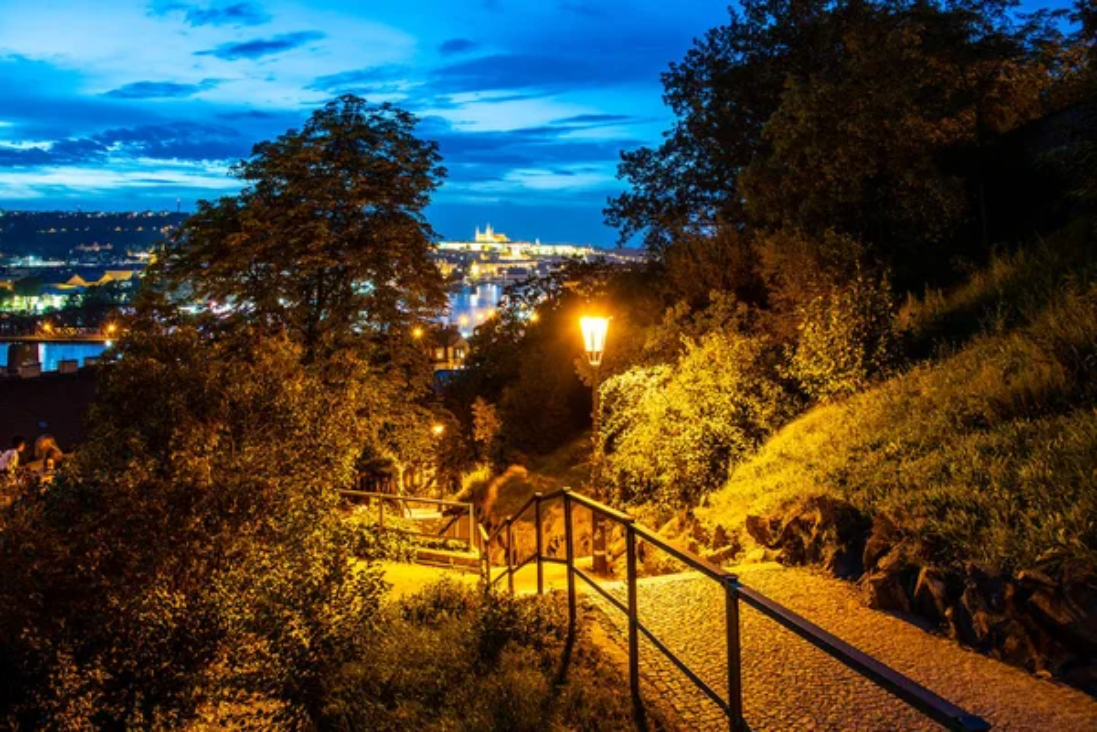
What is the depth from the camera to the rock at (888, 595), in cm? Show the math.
Opposite edges: (861, 594), (907, 594)
True size across the view ≈ 30.7 cm
Size in the image = 907 - 861 = 46 px
Focal length ≈ 810 px
Distance from the camera = focal length * true size / size in the image = 810 * 30.7 / 46 = 540.6 cm
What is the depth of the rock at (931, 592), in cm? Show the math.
Opposite edges: (931, 567), (931, 623)
True size across the view ≈ 35.3 cm
Size in the image = 623 - 567 = 56 px
Distance from the camera = focal length * true size / size in the image = 810 * 35.3 / 56 = 510.6 cm
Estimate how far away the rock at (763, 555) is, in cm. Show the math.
Opposite edges: (743, 555), (778, 555)
True size across the view ≈ 31.1 cm
Size in the image = 778 - 743 = 35 px
Distance from the camera = focal length * true size / size in the image = 810 * 31.1 / 35 = 719.7 cm
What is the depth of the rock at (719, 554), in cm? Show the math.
Opposite edges: (708, 561), (737, 548)
True size across the view ≈ 29.3 cm
Size in the image = sqrt((737 - 708)^2 + (561 - 548)^2) = 32 px
Distance from the camera = focal length * true size / size in the image = 810 * 29.3 / 32 = 741.7 cm
